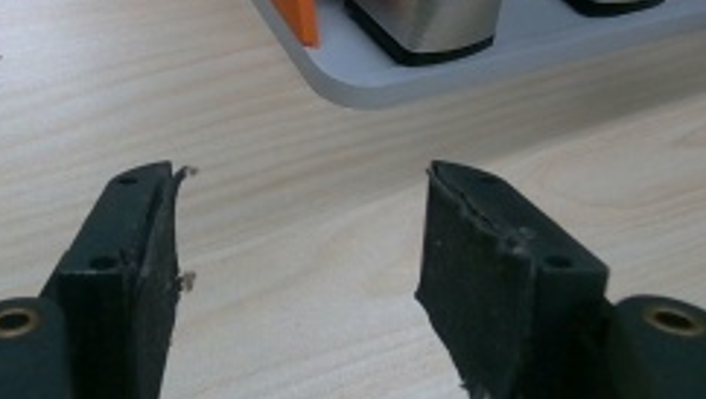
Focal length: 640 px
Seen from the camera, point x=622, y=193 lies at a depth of 25.9 centimeters.
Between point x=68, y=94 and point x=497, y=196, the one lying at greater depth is point x=68, y=94.
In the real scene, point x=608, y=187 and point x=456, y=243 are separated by 18.5 centimeters, point to point.
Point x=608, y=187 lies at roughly 25.9 centimeters from the camera.
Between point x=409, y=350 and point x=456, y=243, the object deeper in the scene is point x=409, y=350.
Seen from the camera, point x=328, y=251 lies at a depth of 21.4 centimeters.
